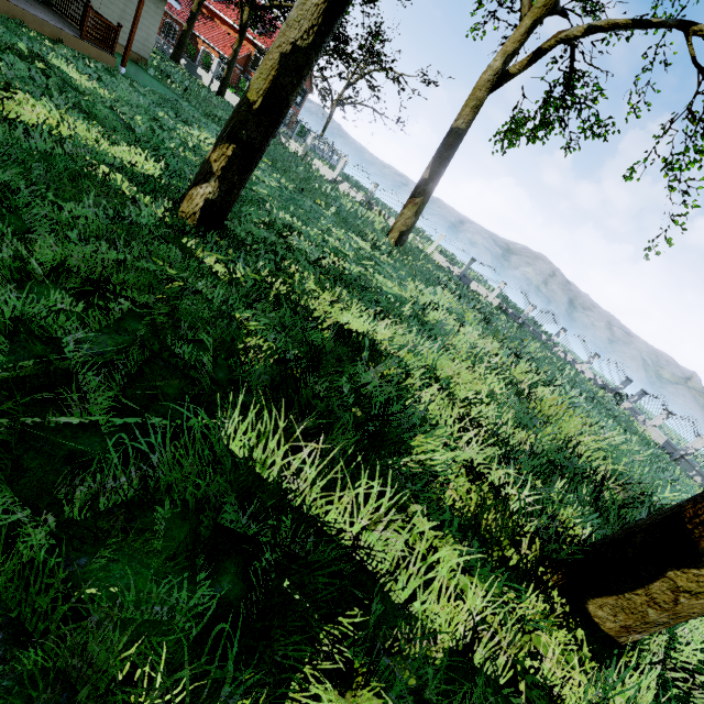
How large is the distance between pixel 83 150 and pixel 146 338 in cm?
466

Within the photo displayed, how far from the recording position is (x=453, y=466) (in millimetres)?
5078

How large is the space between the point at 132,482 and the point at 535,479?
21.6 ft

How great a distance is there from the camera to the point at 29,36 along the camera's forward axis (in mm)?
9703

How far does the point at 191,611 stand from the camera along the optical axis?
213 centimetres

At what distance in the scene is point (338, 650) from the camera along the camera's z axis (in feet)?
8.00

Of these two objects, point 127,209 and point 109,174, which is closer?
point 127,209

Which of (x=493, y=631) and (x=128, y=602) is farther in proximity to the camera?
(x=493, y=631)

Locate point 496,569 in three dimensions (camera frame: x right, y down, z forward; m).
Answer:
(1.63, 2.44, 3.96)

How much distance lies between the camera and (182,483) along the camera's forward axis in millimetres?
2660

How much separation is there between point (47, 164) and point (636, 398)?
33.1 meters

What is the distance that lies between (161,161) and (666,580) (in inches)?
418

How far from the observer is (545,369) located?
56.1 feet

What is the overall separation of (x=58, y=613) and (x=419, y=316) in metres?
10.7

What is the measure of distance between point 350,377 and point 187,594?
12.0 feet

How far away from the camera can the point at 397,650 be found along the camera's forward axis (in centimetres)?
245

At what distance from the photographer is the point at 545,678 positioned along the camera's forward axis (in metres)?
3.07

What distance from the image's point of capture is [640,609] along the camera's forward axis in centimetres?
372

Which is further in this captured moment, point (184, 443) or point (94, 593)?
point (184, 443)

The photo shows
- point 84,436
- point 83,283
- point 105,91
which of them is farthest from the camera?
point 105,91

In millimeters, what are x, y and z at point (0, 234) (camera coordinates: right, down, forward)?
(-3448, -1149, 3453)

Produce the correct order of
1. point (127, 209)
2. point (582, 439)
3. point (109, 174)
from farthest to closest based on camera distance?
point (582, 439), point (109, 174), point (127, 209)

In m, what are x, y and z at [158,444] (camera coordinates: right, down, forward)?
(-1.55, 0.74, 2.82)
